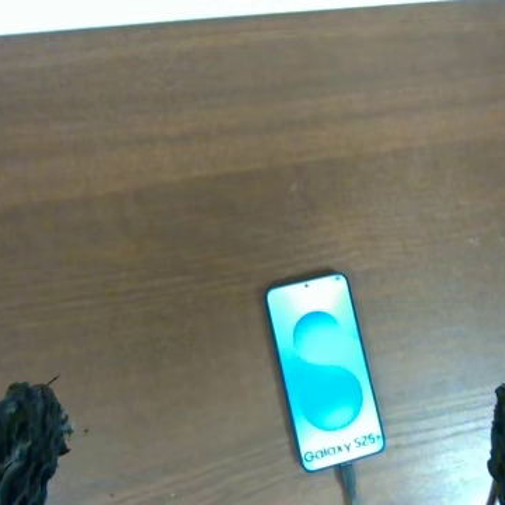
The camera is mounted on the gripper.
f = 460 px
Expressed in the hand's own frame, the displacement to the phone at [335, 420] is 4.3 cm right, 22.4 cm down and 21.4 cm forward.
